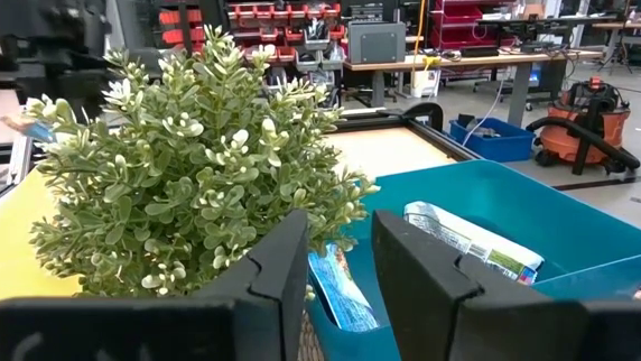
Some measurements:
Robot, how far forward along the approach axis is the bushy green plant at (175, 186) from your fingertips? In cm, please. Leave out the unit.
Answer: 5.0
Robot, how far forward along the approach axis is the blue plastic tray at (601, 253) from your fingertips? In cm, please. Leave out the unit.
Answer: 15.7
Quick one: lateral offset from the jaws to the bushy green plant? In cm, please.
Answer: left 6.8
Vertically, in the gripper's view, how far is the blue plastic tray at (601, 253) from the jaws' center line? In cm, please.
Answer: down 12.2
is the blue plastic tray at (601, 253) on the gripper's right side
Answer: yes
